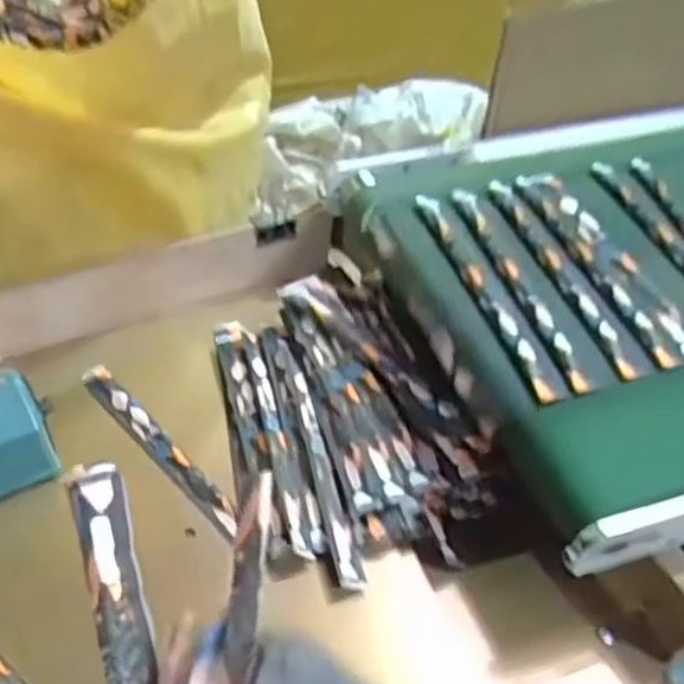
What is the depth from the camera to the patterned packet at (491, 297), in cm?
64.7
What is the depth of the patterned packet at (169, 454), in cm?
68.3
